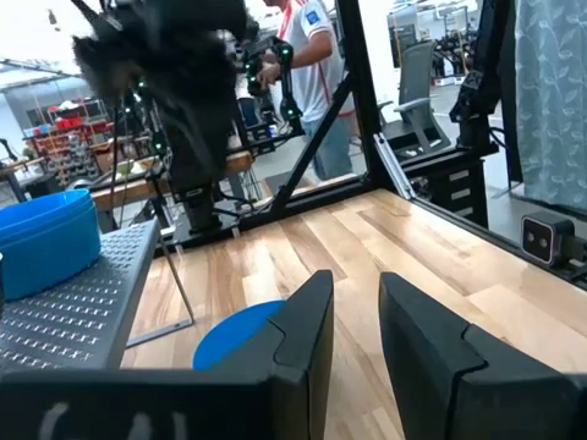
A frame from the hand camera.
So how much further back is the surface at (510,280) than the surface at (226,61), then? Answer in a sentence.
Seen from the camera, the surface at (510,280) lies further off than the surface at (226,61) by about 4.0 inches.
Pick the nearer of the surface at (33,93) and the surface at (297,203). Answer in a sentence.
When the surface at (33,93) and the surface at (297,203) are compared by distance to the camera, the closer is the surface at (297,203).
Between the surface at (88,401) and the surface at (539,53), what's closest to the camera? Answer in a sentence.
Of the surface at (88,401) and the surface at (539,53), the lower depth value goes to the surface at (88,401).
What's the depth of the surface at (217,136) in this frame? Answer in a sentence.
The z-distance from the camera to the surface at (217,136) is 12.6 inches.
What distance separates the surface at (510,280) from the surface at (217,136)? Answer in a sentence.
Between the surface at (510,280) and the surface at (217,136), the distance is 13.4 inches.
